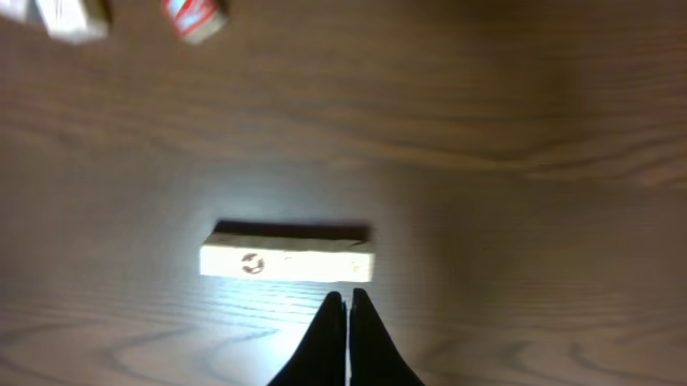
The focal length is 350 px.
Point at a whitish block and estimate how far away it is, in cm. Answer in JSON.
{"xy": [253, 257], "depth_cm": 31.2}
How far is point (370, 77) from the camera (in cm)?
31.1
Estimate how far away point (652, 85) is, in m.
0.324
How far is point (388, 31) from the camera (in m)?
0.302
